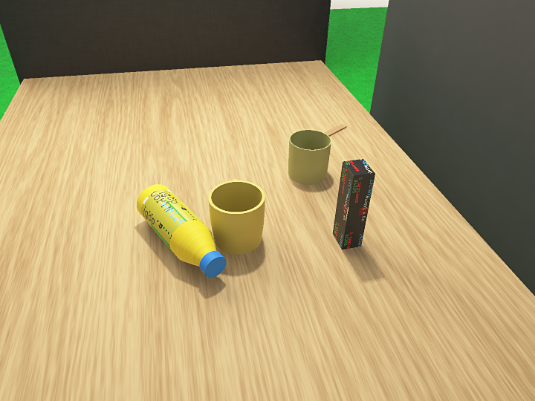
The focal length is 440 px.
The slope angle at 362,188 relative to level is 90°.
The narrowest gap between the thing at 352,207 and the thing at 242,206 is 96 mm.
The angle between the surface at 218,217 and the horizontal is 89°.
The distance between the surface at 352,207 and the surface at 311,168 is 160 mm.
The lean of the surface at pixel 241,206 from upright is 3°.
